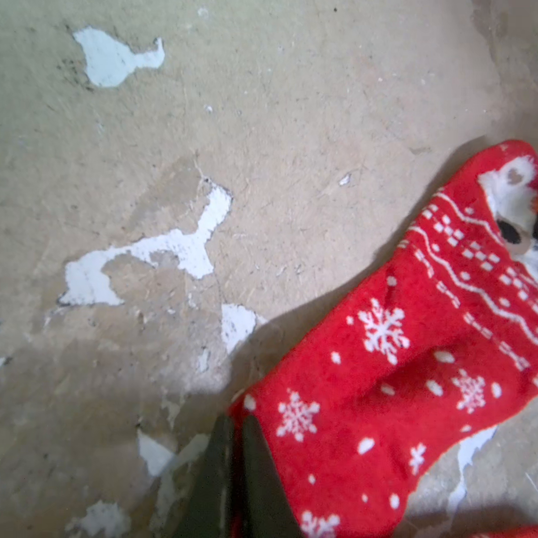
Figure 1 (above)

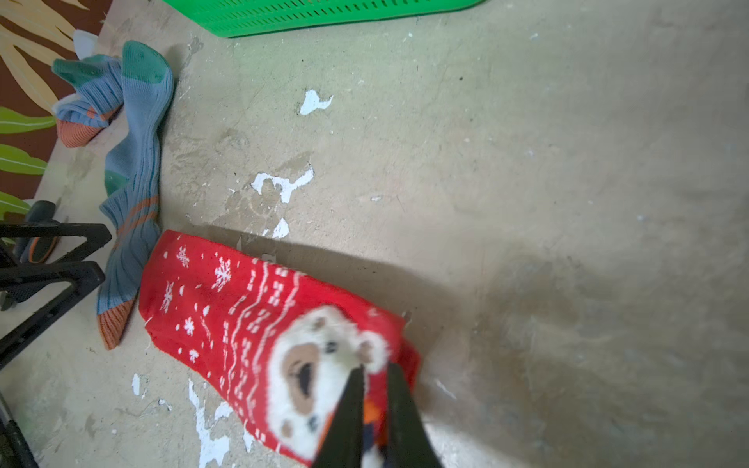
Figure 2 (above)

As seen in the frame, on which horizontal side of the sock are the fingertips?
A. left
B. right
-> B.
